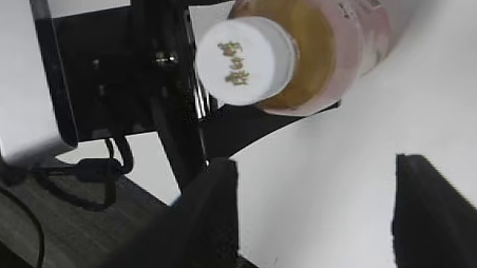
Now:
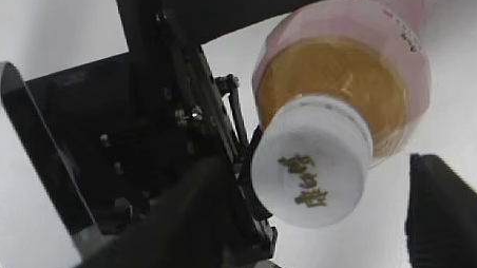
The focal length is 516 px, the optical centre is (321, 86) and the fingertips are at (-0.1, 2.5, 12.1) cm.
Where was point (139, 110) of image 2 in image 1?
[128, 45]
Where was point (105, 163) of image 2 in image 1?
[91, 85]
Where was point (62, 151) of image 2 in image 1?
[63, 66]
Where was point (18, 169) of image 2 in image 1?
[30, 61]
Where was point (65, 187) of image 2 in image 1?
[62, 97]
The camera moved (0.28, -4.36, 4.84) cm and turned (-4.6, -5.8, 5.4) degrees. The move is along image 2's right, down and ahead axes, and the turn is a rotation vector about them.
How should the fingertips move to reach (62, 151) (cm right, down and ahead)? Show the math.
Same point in image 1: (63, 66)
Lens distortion: small
Without the rotation = (63, 66) rotated by (4.6, 5.8, -5.4) degrees = (122, 47)
Shift in y = 47 - 151 = -104 px
Pixels from centre = 47 - 86 = -39 px
Depth = (focal length · move down - pixels from centre · move ahead) / shift = (516 · (-4.36) - (-39) · 4.84) / (-104) = (-2249.76 - (-188.76)) / (-104) = -2061 / (-104) = 19.8 cm
Right of the camera = (x - centre x) · depth / focal length = (62 - 321) · 19.8 / 516 = -9.9 cm
Down from the camera = (y - centre y) · depth / focal length = (151 - 86) · 19.8 / 516 = 2.5 cm
From the fingertips = (right, down, depth) - fingertips = (-9.9, 2.5, 19.8) - (-0.1, 2.5, 12.1) = (-9.8, 0.0, 7.7) cm
Between the fingers? no
